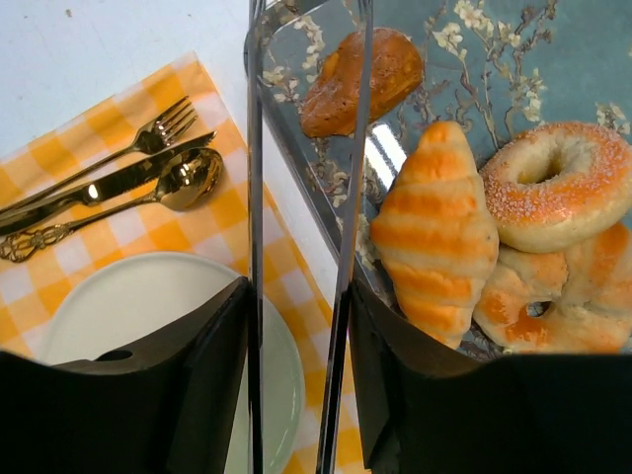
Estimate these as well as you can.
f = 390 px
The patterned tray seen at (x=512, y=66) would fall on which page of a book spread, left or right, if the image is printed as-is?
right
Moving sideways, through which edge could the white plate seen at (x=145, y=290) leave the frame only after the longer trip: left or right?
right
